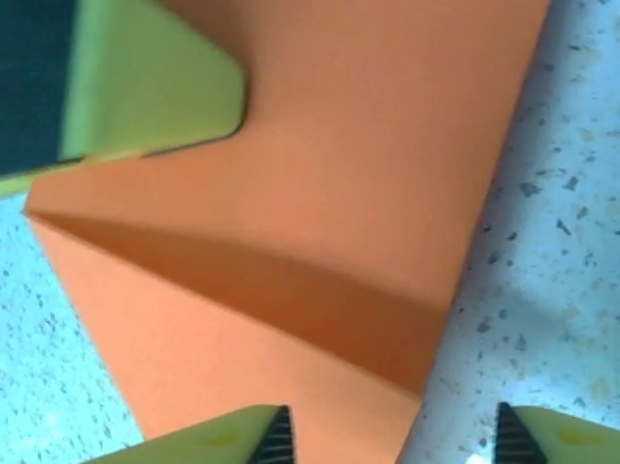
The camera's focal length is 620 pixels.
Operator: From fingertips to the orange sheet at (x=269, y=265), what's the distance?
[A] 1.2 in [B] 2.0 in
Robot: B
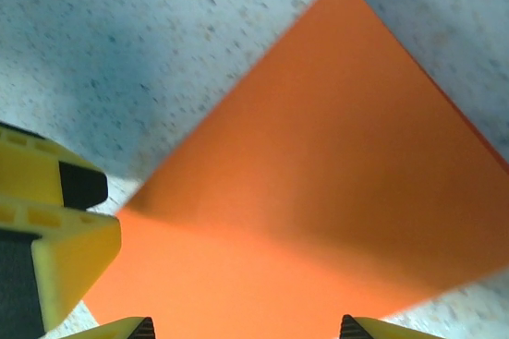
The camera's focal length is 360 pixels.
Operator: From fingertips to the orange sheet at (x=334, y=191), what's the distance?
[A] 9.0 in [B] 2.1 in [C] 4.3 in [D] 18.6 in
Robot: B
